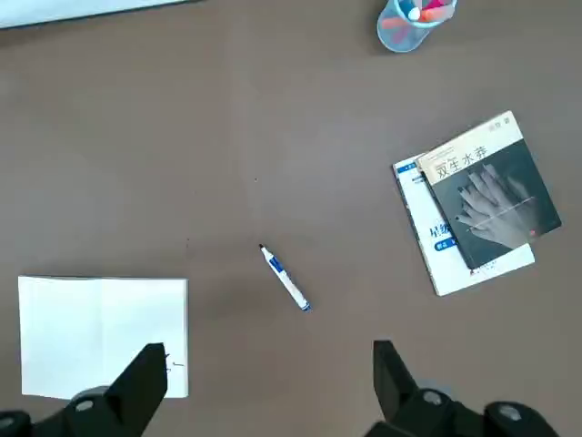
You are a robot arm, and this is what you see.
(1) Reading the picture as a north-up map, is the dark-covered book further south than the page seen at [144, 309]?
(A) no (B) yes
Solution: (A) no
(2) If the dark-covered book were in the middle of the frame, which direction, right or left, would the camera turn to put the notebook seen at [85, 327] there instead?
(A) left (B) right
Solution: (A) left
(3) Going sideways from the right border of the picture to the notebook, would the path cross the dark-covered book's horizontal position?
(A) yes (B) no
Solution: (A) yes
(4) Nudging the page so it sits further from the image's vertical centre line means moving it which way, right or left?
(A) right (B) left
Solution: (B) left
